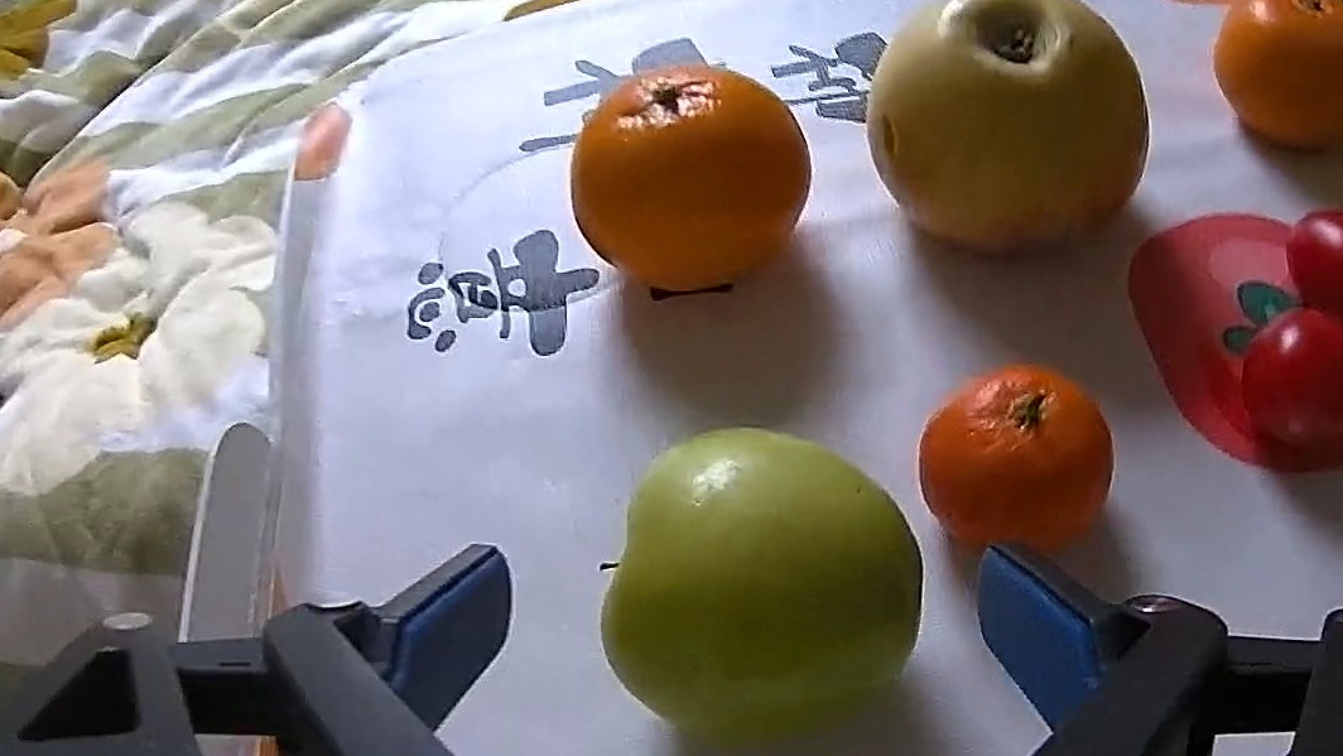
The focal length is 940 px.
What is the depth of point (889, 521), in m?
0.146
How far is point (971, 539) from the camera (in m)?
0.180
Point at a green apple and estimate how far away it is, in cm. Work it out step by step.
Location: (764, 596)
Edges: (623, 553), (918, 629)
Apparent size = √((918 - 623)² + (629 - 553)²) = 305 px
Physical size ≈ 4.9 cm
Depth = focal length · physical size / apparent size = 940 · 4.9 / 305 = 15.1 cm
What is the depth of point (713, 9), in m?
0.347
